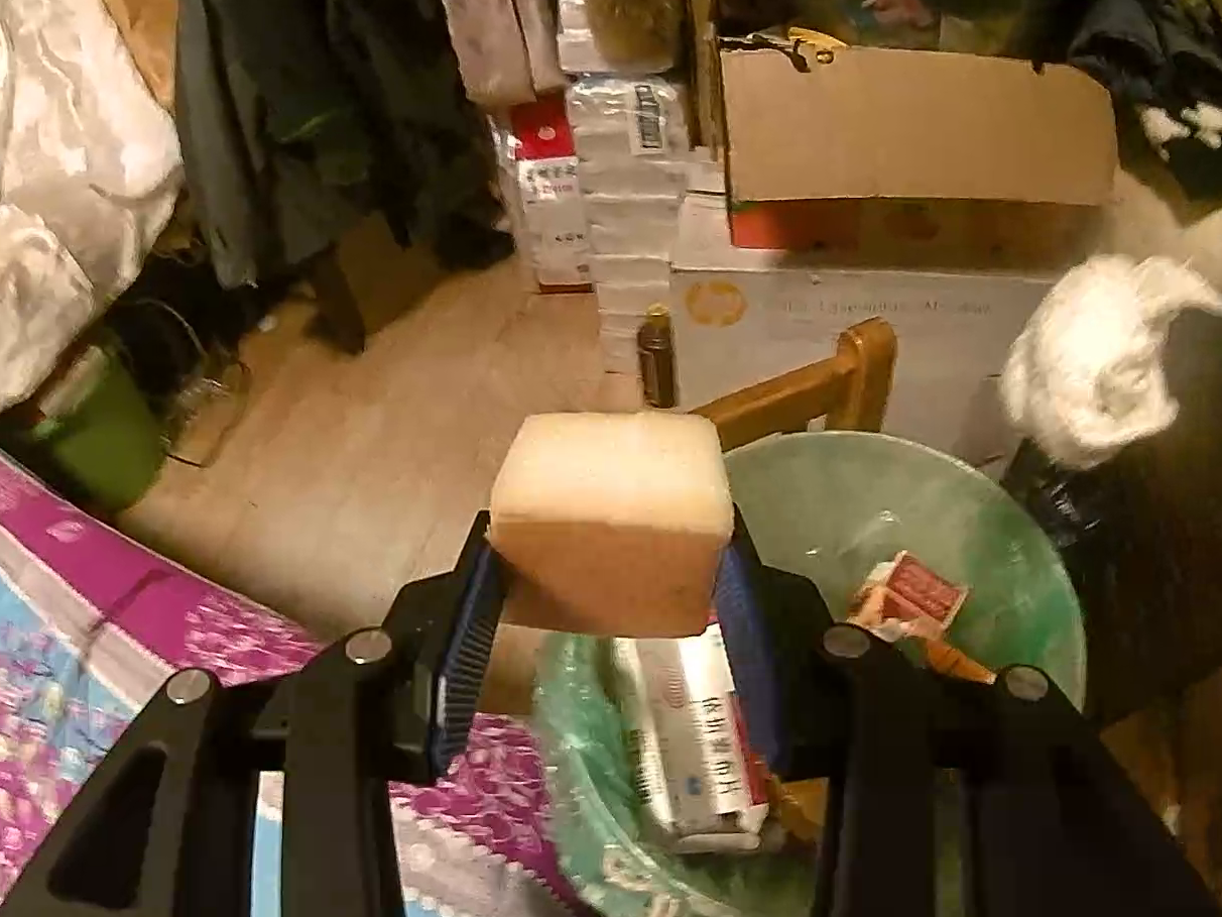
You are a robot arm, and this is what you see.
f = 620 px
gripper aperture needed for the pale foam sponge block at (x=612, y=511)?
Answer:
roughly 4.3 cm
